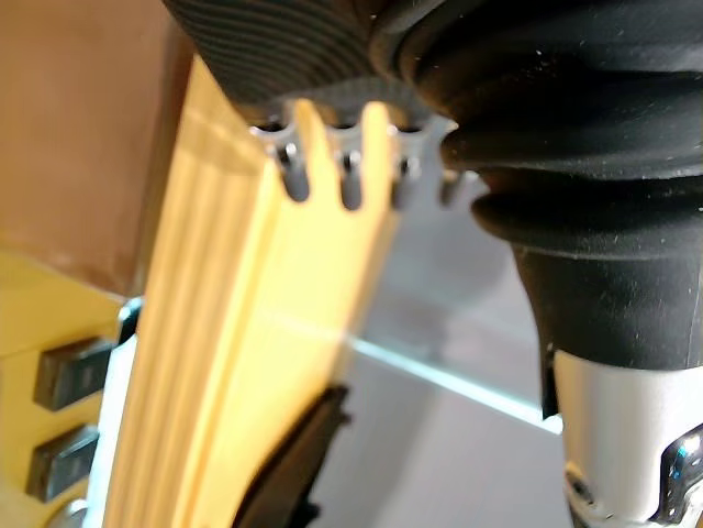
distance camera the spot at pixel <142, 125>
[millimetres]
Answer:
331 millimeters
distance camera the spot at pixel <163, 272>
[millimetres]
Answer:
183 millimeters
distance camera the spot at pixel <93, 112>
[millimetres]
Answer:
338 millimeters
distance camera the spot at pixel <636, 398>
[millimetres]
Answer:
69 millimeters
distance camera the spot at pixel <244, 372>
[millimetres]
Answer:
213 millimeters
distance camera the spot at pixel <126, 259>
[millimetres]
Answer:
368 millimeters
